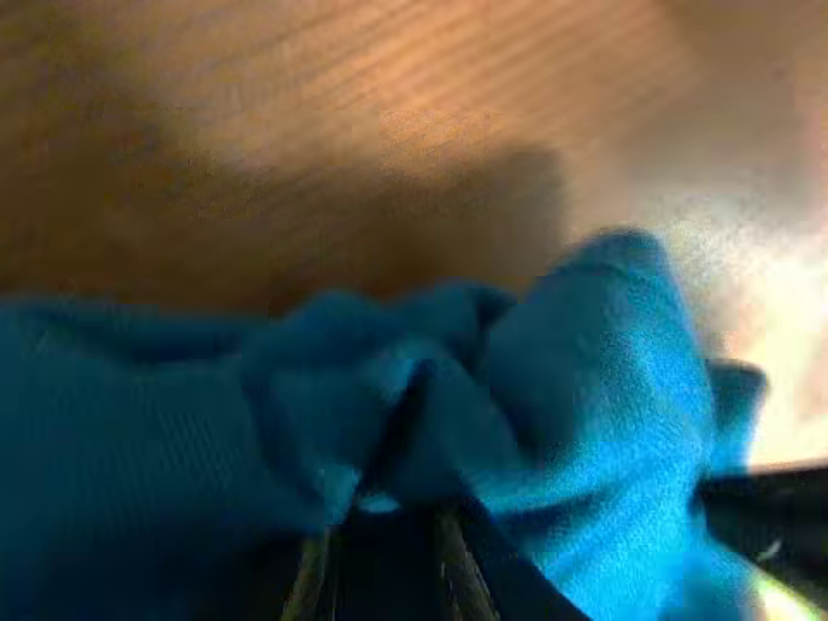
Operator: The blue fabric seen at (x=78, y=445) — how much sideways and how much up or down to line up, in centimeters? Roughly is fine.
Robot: Translate 4 cm left and 2 cm up.
